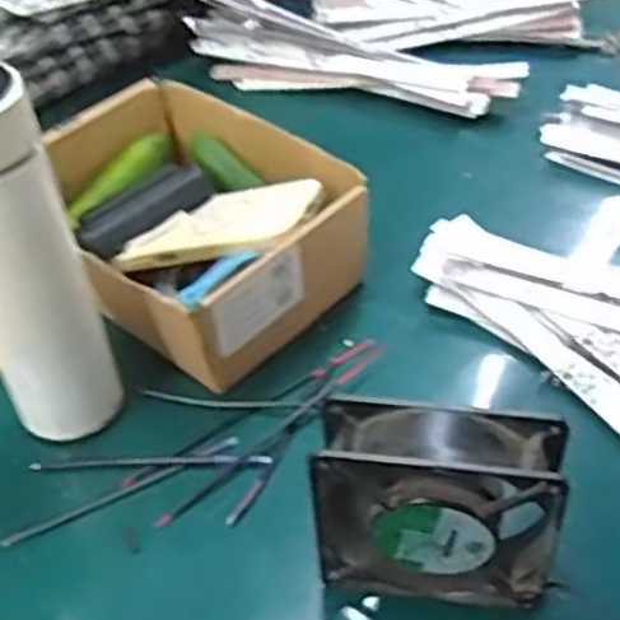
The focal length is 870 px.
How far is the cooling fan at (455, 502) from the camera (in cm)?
44.7
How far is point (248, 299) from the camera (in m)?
0.59
